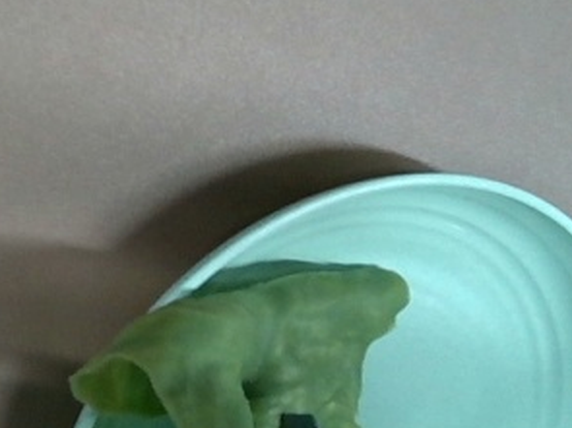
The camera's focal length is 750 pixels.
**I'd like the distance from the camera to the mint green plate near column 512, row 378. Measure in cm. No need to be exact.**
around 26cm

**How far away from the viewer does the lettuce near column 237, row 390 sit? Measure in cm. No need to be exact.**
around 17cm

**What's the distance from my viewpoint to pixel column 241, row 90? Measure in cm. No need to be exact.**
around 20cm

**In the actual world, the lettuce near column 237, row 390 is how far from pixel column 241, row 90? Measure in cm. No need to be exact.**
around 8cm

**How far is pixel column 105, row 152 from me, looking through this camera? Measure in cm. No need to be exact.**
around 19cm

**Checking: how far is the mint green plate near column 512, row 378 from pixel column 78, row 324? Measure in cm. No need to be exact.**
around 15cm

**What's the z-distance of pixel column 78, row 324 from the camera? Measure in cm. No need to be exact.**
around 19cm

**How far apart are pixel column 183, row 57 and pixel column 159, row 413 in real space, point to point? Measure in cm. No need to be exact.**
around 9cm

